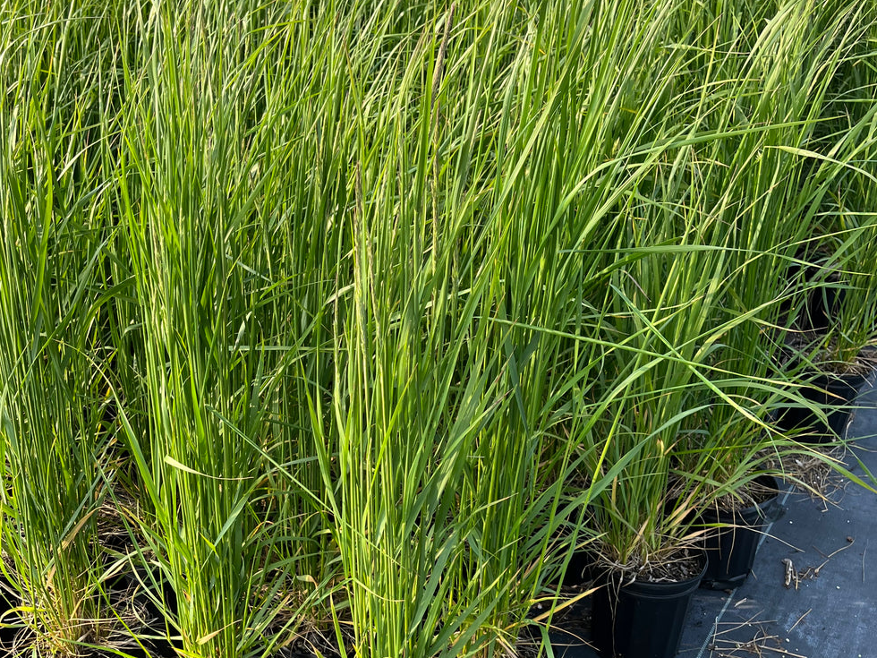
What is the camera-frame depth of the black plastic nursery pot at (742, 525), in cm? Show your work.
Opposite edges: (761, 475), (721, 589)
Physical size across the line of sight ≈ 27.4 cm
Size in the image = √((761 - 721)² + (589 - 475)²) = 121 px
Focal length ≈ 860 px
Depth = focal length · physical size / size in the image = 860 · 27.4 / 121 = 194.7 cm
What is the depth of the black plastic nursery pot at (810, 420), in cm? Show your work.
Opposite edges: (778, 427), (866, 375)
Physical size across the line of sight ≈ 30.0 cm
Size in the image = √((866 - 778)² + (427 - 375)²) = 102 px
Depth = focal length · physical size / size in the image = 860 · 30.0 / 102 = 252.9 cm
